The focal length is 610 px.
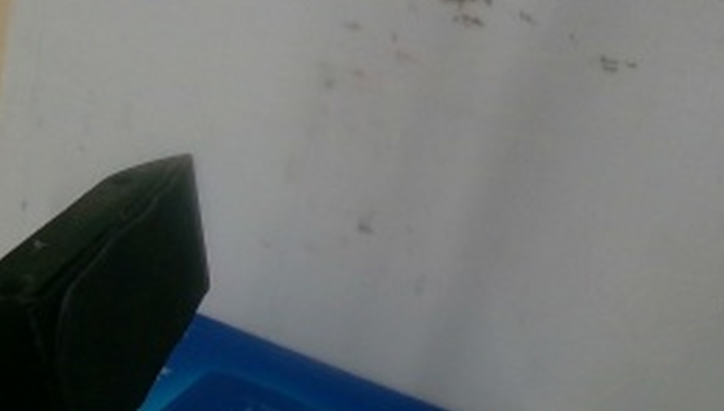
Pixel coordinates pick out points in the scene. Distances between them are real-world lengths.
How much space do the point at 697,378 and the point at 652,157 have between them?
0.106m

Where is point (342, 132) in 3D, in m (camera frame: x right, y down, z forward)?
(-0.009, -0.038, 0.312)

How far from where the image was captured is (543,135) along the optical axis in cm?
27.9

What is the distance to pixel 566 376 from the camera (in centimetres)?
29.6

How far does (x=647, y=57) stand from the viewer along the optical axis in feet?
0.847

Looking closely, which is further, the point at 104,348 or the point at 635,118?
the point at 635,118

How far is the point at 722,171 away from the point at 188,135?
10.65 inches

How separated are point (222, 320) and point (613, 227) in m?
0.218

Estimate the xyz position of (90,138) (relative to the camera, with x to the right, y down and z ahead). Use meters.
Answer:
(-0.157, -0.040, 0.366)

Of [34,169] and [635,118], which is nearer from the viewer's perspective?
[635,118]

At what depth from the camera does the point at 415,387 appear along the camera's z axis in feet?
1.061

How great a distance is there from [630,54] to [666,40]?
16 mm

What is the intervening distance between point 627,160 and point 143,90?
0.260 metres

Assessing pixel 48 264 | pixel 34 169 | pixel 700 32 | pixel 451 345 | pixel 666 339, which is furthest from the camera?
pixel 34 169

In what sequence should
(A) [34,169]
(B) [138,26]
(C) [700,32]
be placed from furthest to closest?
(A) [34,169], (B) [138,26], (C) [700,32]

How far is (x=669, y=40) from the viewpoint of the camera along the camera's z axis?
254 mm

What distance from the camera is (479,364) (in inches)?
12.19

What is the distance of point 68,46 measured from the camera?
1.181ft

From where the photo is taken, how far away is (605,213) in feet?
0.905

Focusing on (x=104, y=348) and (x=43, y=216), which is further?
(x=43, y=216)

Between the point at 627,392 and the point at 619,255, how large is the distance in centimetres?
6.7

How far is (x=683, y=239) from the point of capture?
267 millimetres

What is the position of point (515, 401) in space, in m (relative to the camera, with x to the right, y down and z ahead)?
(0.078, 0.098, 0.307)
